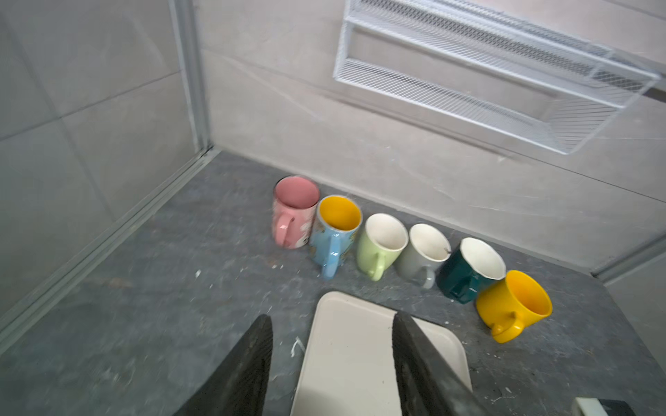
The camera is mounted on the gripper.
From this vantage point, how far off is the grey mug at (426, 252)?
45.9 cm.

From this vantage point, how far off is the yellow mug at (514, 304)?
40.8 cm.

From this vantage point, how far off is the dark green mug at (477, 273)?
41.0 cm.

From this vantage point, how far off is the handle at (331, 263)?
38.4 cm.

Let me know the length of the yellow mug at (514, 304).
12.0 cm.

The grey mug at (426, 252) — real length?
11.2 cm.

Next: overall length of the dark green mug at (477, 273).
12.1 cm.

